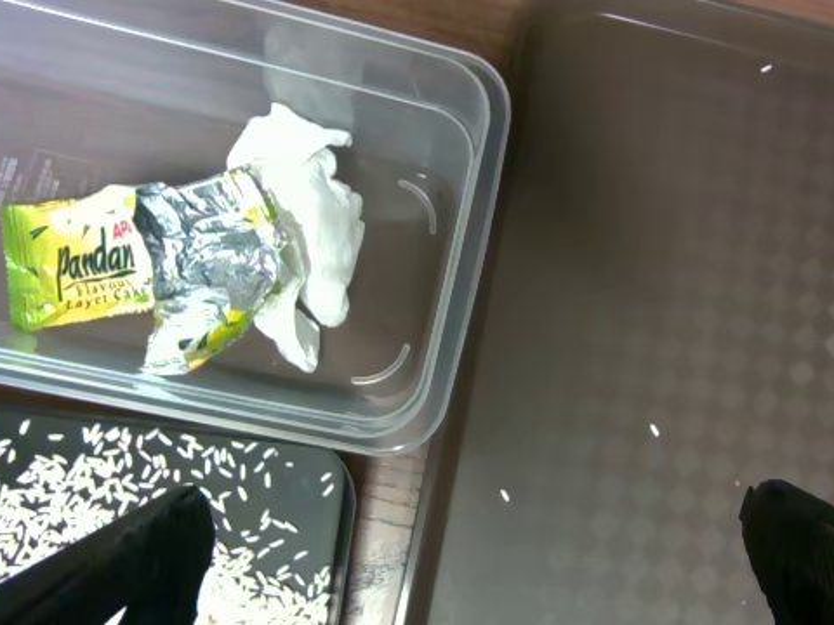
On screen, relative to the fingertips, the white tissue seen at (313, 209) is higher.
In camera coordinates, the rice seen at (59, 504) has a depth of 243 mm.
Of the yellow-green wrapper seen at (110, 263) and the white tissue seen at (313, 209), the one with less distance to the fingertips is the white tissue.
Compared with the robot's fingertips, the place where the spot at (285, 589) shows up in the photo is lower.
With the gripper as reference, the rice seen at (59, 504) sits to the left.
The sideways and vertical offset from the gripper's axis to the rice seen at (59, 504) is 182 mm to the left and 109 mm down.
